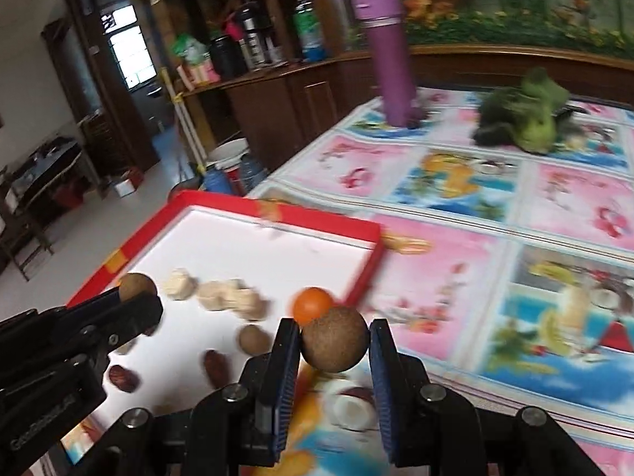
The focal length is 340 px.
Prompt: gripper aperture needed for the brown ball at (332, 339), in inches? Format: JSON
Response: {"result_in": 1.0}

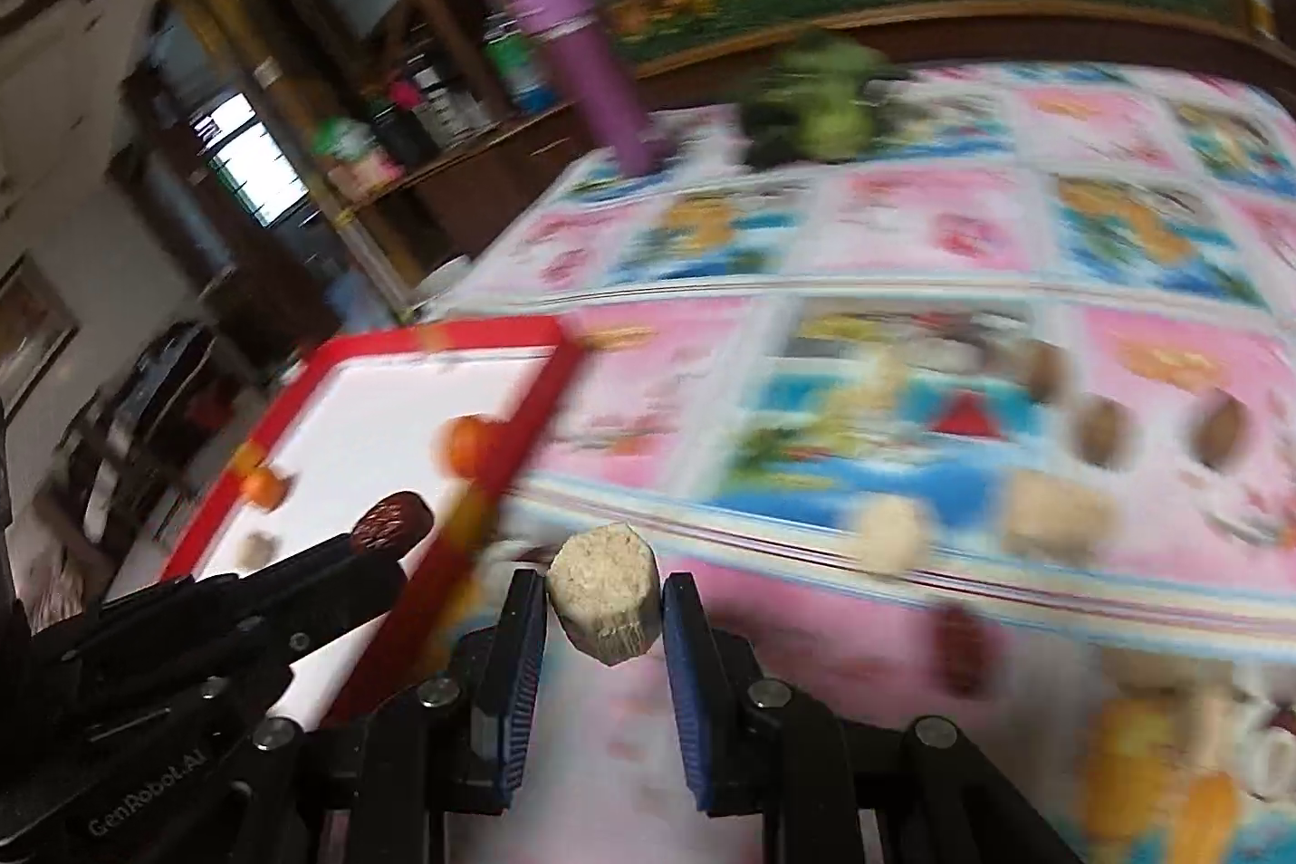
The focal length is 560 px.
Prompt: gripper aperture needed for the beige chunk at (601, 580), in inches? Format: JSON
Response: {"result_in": 0.9}

